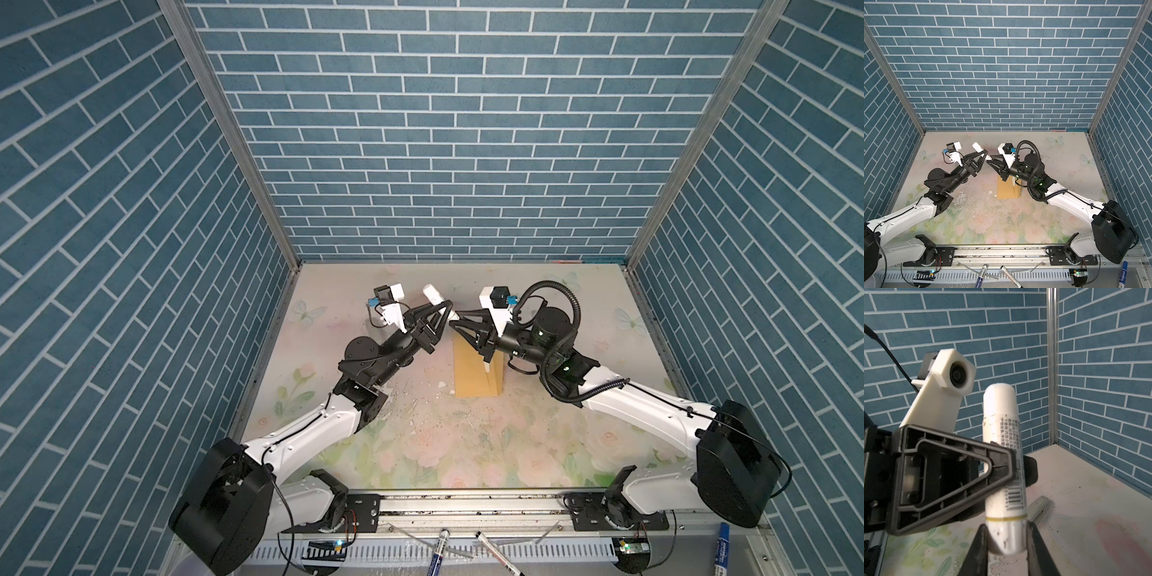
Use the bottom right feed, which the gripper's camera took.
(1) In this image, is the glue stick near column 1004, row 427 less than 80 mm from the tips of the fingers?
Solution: Yes
